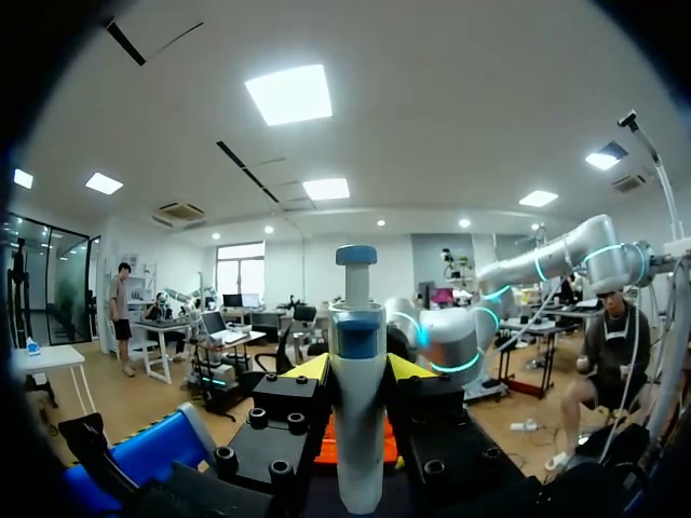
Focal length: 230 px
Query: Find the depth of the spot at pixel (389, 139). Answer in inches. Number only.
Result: 81.5
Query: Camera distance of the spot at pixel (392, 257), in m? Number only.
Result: 5.442
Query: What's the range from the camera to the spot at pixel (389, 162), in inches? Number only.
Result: 99.5
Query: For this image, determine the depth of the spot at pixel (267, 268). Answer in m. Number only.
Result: 5.310
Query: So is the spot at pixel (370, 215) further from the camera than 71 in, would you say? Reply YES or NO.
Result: YES
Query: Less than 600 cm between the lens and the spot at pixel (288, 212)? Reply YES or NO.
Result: YES
